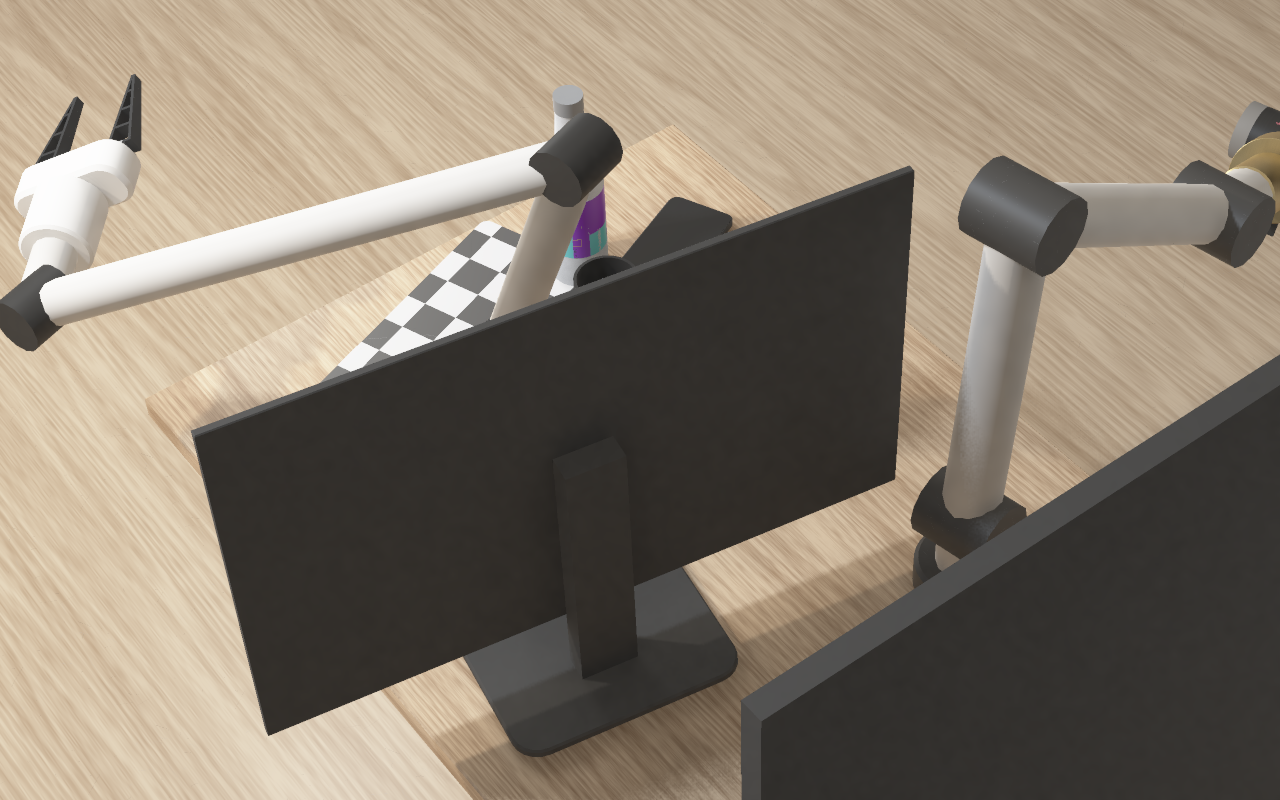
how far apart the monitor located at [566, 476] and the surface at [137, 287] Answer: Roughly 0.49 m
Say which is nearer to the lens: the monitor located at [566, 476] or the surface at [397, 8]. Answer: The monitor located at [566, 476]
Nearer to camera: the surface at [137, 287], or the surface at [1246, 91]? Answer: The surface at [137, 287]
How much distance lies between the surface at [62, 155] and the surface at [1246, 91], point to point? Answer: Roughly 2.03 m
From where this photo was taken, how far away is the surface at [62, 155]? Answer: Roughly 2.39 m
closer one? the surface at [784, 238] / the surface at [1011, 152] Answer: The surface at [784, 238]
